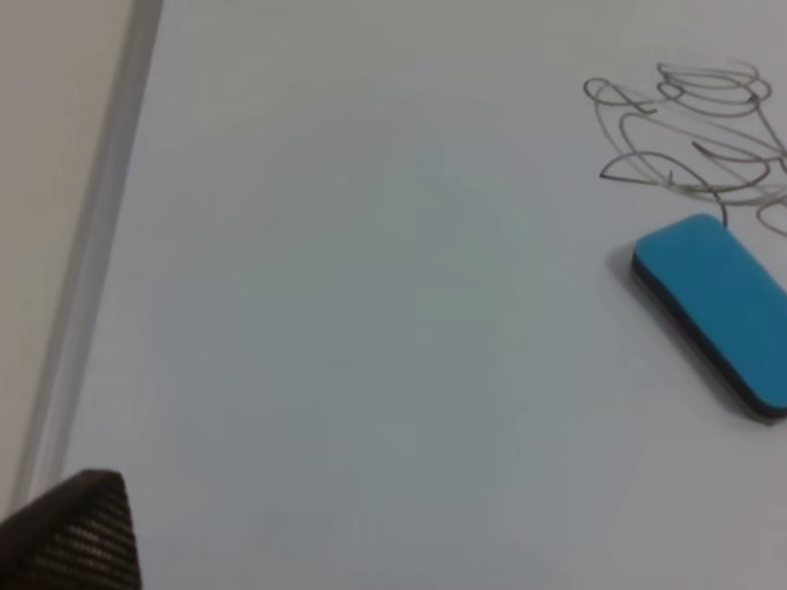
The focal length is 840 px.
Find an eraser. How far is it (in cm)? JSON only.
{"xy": [740, 314], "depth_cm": 38.3}
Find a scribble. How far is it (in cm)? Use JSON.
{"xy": [703, 145], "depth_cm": 46.3}
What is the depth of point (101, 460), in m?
0.364
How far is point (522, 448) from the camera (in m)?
0.362
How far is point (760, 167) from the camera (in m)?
0.453
